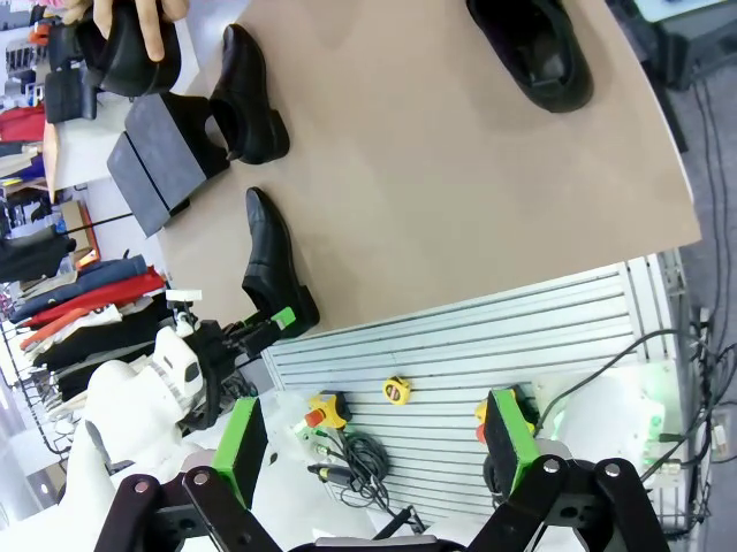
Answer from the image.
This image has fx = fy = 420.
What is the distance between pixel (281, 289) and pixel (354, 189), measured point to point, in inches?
8.2 inches
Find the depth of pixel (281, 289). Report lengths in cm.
67.8 centimetres
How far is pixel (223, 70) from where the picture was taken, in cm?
59.3 centimetres
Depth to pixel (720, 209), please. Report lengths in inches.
35.0 inches
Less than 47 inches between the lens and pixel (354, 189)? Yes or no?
yes
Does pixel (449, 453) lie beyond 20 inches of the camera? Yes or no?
yes
